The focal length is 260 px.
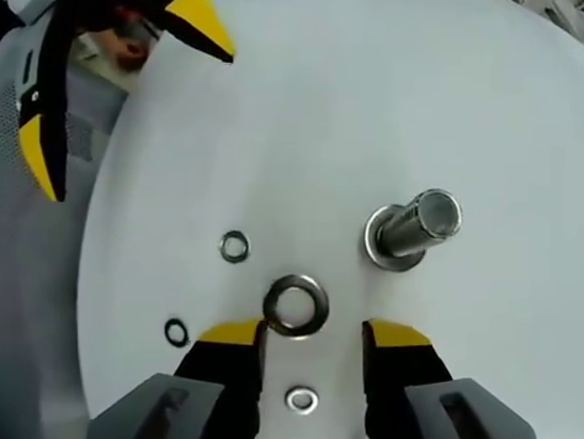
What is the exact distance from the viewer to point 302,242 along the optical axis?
0.15 metres

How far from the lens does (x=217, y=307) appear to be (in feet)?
0.48

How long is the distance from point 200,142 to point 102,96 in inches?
5.25

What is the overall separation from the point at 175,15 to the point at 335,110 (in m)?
0.12

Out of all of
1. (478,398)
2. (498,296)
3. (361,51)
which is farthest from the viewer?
(361,51)

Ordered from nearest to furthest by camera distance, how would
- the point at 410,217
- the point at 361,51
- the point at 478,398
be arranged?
1. the point at 478,398
2. the point at 410,217
3. the point at 361,51

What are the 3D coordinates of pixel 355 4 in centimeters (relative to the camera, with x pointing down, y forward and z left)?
(-22.0, 19.5, -6.3)

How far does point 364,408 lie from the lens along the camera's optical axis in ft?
0.40

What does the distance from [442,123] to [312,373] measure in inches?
7.24

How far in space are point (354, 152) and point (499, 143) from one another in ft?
0.39

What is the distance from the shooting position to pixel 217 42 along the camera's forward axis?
0.10 meters

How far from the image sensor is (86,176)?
190 millimetres

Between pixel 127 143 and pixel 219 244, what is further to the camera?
pixel 127 143

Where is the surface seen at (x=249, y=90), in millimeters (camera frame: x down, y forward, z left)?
(-97, 178, 33)

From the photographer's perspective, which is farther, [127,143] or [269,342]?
[127,143]

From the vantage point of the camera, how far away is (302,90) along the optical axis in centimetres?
17.3

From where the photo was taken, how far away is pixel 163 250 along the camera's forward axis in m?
0.16

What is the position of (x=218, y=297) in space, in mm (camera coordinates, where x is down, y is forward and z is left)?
(47, 146, 44)

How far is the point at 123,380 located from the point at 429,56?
362 mm

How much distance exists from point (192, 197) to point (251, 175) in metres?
0.04

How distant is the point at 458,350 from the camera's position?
12.1cm

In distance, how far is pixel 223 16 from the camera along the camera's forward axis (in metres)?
0.21

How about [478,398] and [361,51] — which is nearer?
[478,398]
